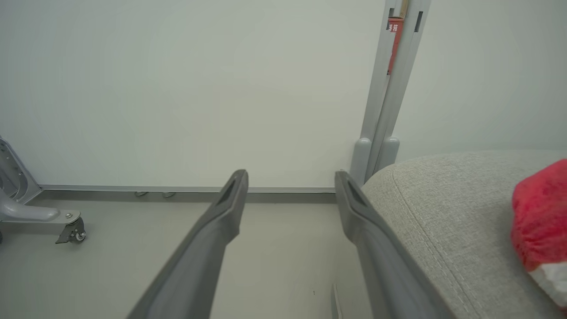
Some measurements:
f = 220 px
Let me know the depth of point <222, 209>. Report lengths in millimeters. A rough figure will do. ~85 mm
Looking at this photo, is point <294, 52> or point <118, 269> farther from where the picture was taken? point <118, 269>
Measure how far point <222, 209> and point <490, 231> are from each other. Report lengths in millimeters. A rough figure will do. ~198 mm
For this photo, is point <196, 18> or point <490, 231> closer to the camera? point <490, 231>
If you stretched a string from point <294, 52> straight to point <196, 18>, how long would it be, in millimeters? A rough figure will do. ~198 mm
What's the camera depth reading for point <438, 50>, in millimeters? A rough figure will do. ~427 mm
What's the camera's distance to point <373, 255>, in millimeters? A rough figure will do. ~68 mm
